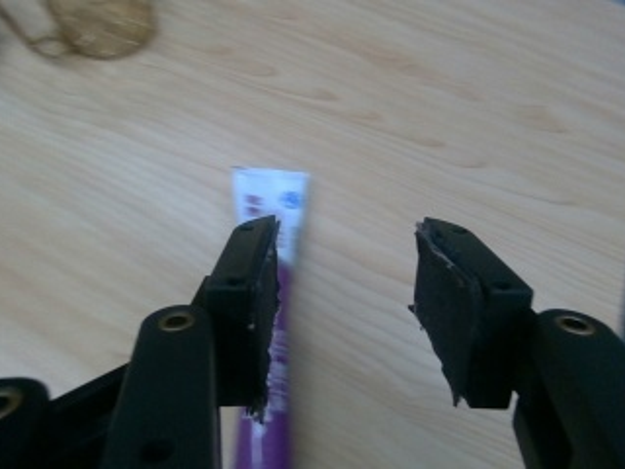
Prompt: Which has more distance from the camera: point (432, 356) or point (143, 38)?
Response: point (143, 38)

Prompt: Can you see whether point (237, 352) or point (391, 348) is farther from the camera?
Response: point (391, 348)

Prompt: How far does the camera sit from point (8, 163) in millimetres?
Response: 263

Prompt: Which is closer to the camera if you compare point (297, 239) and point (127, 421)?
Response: point (127, 421)

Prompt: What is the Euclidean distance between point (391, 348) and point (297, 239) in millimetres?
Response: 83

